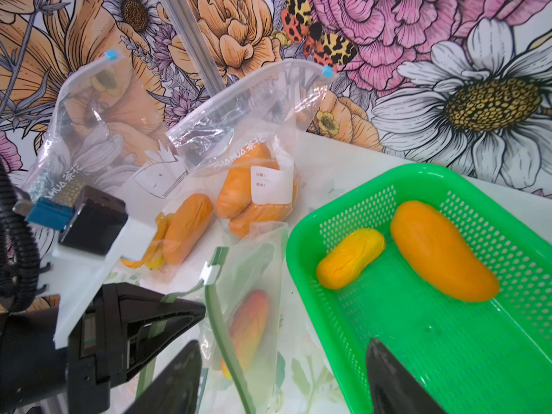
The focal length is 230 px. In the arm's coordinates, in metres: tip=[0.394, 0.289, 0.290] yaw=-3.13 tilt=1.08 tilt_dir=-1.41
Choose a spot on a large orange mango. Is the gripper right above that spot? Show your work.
Large orange mango: pixel (435, 249)
Going straight down, the gripper lands at: (333, 371)
Gap right in the picture ≈ 0.144 m
Gap up in the picture ≈ 0.128 m
Picture right, in the arm's axes = (cos(yaw), sin(yaw)) = (cos(-3.13), sin(-3.13)) = (-1.000, -0.012)
Picture up, in the arm's axes = (-sin(yaw), cos(yaw)) = (0.012, -1.000)
Move = gap right × picture right + gap up × picture up = 0.144 × (-1.000, -0.012) + 0.128 × (0.012, -1.000) = (-0.142, -0.130) m
New position = tip + move = (0.394, 0.289) + (-0.142, -0.130) = (0.252, 0.159) m
Distance to move = √((-0.142)² + (-0.130)²) = 0.193 m
Lined up (within 0.02 m)? 0.193 ≥ 0.02, so no
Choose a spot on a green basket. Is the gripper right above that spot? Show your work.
Green basket: pixel (522, 352)
Going straight down, the gripper lands at: (333, 371)
Gap right in the picture ≈ 0.215 m
Gap up in the picture ≈ 0.021 m
Picture right, in the arm's axes = (cos(yaw), sin(yaw)) = (cos(-3.13), sin(-3.13)) = (-1.000, -0.012)
Picture up, in the arm's axes = (-sin(yaw), cos(yaw)) = (0.012, -1.000)
Move = gap right × picture right + gap up × picture up = 0.215 × (-1.000, -0.012) + 0.021 × (0.012, -1.000) = (-0.215, -0.024) m
New position = tip + move = (0.394, 0.289) + (-0.215, -0.024) = (0.179, 0.265) m
Distance to move = √((-0.215)² + (-0.024)²) = 0.216 m
Lined up (within 0.02 m)? 0.216 ≥ 0.02, so no
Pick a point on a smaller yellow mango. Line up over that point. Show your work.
Smaller yellow mango: pixel (341, 268)
Going straight down, the gripper lands at: (333, 371)
Gap right in the picture ≈ 0.020 m
Gap up in the picture ≈ 0.124 m
Picture right, in the arm's axes = (cos(yaw), sin(yaw)) = (cos(-3.13), sin(-3.13)) = (-1.000, -0.012)
Picture up, in the arm's axes = (-sin(yaw), cos(yaw)) = (0.012, -1.000)
Move = gap right × picture right + gap up × picture up = 0.020 × (-1.000, -0.012) + 0.124 × (0.012, -1.000) = (-0.019, -0.124) m
New position = tip + move = (0.394, 0.289) + (-0.019, -0.124) = (0.375, 0.165) m
Distance to move = √((-0.019)² + (-0.124)²) = 0.125 m
Lined up already (within 0.02 m)? 0.125 ≥ 0.02, so no
